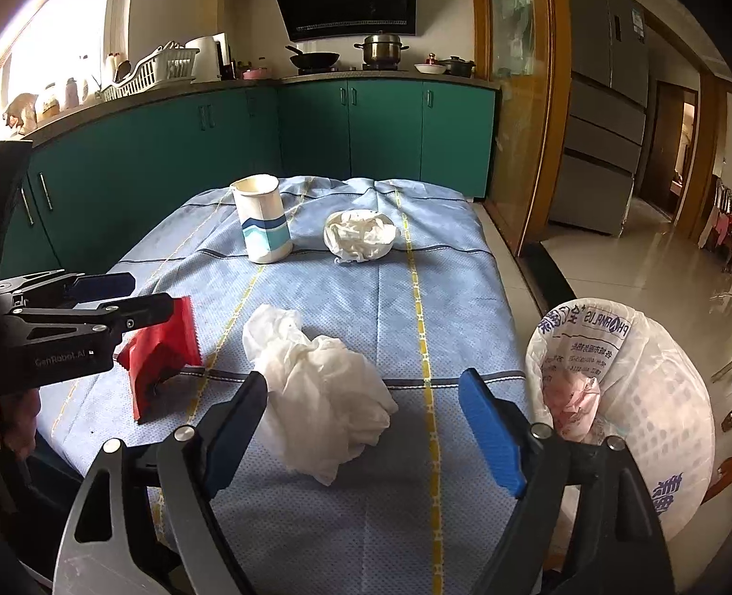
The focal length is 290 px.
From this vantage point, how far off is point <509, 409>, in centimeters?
8.1 centimeters.
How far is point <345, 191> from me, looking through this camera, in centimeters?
45.0 centimeters.
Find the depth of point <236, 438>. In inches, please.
3.0 inches.
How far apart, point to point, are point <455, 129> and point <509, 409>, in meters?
1.681 meters.
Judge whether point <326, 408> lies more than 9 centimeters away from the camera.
Yes.
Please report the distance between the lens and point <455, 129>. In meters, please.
1.374 meters.
